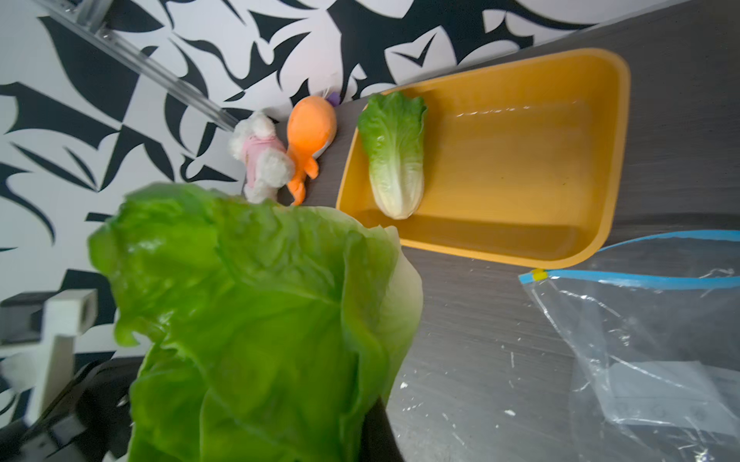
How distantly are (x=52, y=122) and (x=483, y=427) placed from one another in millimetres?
911

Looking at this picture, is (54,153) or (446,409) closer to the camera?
(446,409)

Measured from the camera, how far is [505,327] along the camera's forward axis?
1.102ft

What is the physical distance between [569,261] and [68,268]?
0.877m

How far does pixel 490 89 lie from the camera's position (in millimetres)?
368

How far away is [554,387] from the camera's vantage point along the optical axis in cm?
29.5

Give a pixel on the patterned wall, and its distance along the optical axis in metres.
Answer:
[120, 120], 0.609 metres

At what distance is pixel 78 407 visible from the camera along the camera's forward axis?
195 mm

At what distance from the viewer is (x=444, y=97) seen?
0.414 meters

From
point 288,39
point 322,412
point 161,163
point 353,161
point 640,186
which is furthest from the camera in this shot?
point 161,163

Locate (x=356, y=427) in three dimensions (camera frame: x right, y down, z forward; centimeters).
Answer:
(0.0, 4.5, 6.4)

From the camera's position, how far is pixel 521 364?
317mm

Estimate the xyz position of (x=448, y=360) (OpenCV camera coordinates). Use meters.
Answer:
(0.130, 0.167, 0.363)

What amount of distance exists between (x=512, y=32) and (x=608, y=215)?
12.62 inches

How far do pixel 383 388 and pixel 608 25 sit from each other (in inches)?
21.05

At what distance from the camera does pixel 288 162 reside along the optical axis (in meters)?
0.528

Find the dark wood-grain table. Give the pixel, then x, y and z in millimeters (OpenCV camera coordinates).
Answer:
[480, 320], at (170, 111, 354)

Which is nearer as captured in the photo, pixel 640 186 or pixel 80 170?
pixel 640 186

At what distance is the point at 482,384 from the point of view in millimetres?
335
